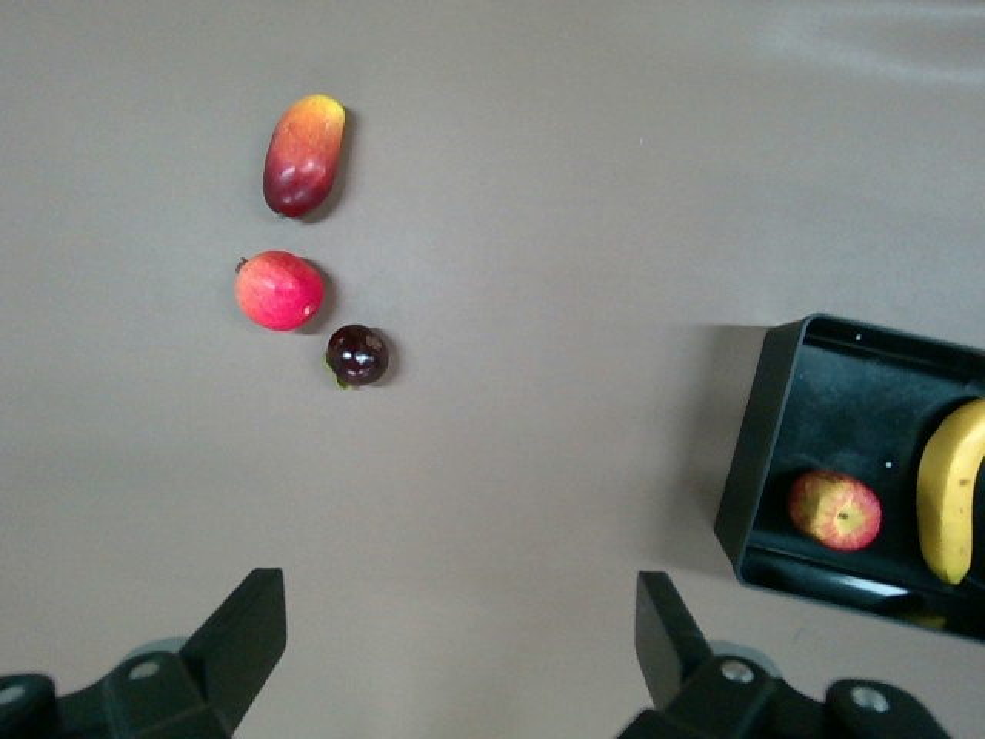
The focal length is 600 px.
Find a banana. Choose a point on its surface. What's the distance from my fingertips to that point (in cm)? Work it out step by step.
Where the fingertips would meet: at (459, 601), depth ~ 16.4 cm
Banana: at (951, 454), depth ~ 55.1 cm
Ahead = object depth - fingertip depth = 55.1 - 16.4 = 38.7 cm
Right of the fingertips ~ 43.4 cm
Down from the fingertips ~ 1.1 cm
Distance = sqrt(ahead**2 + right**2 + down**2) = sqrt(38.7**2 + 43.4**2 + 1.1**2) = 58.2 cm
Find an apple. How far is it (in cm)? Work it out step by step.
Location: (836, 508)
Opposite edges: (819, 540), (850, 477)
Apparent size = sqrt((850 - 819)**2 + (540 - 477)**2) = 70 px
Physical size ~ 6.4 cm
Distance = focal length * physical size / apparent size = 600 * 6.4 / 70 = 54.9 cm
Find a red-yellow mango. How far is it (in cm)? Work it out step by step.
Location: (302, 153)
Opposite edges: (290, 217), (314, 96)
Apparent size = sqrt((314 - 290)**2 + (217 - 96)**2) = 123 px
Physical size ~ 11.5 cm
Distance = focal length * physical size / apparent size = 600 * 11.5 / 123 = 56.1 cm
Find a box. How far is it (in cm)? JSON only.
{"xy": [850, 396], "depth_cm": 58.9}
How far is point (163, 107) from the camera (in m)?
0.616
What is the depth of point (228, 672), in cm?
12.0
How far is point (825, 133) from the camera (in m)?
0.571
